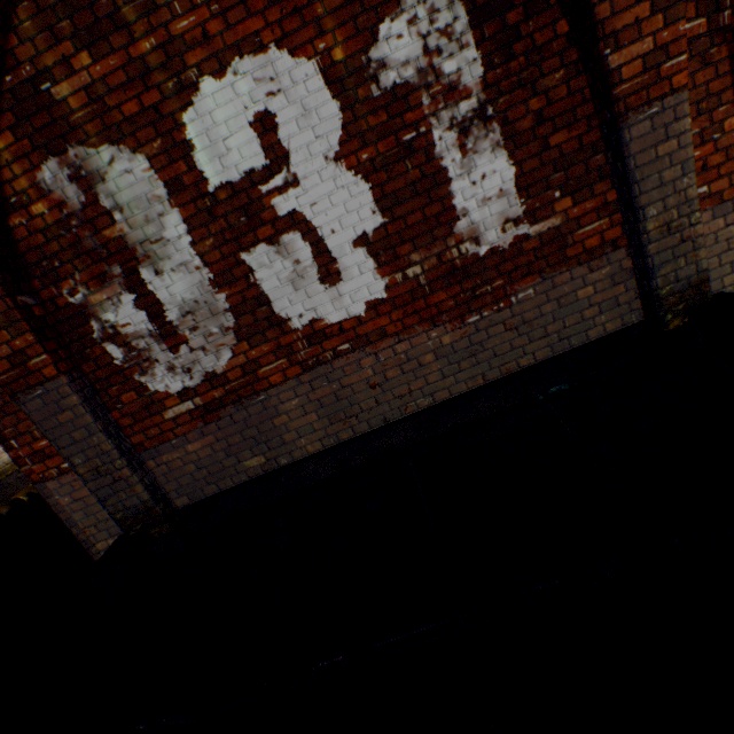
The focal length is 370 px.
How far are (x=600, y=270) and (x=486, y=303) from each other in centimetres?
95

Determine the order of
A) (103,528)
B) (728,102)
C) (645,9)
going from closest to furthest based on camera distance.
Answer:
(645,9) < (728,102) < (103,528)

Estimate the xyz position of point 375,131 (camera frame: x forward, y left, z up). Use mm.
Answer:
(2676, -63, 1718)

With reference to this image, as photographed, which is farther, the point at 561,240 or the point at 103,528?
the point at 103,528

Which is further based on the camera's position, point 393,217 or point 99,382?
point 99,382

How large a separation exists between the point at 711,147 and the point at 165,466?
5115 millimetres

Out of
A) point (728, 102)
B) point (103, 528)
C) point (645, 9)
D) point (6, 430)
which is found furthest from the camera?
point (103, 528)

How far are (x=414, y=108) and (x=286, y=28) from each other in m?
1.00

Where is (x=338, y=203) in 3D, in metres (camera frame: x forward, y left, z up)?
(2.81, 0.22, 1.25)

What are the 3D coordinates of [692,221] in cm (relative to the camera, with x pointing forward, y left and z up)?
(274, -242, 108)

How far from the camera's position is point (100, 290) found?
9.67 ft

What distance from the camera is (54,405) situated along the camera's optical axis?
3.00 metres

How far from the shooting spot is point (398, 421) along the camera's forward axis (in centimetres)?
330

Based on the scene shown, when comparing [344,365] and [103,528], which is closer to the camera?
[344,365]

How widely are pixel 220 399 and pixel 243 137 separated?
2.08 metres

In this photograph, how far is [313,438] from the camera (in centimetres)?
338

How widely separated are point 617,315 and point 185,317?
363 cm

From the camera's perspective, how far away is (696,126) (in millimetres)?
2633

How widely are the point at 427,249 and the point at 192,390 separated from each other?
233 cm

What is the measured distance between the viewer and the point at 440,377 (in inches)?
127

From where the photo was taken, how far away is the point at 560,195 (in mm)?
2834

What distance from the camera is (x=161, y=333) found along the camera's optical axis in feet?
10.0

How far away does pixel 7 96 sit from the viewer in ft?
8.38
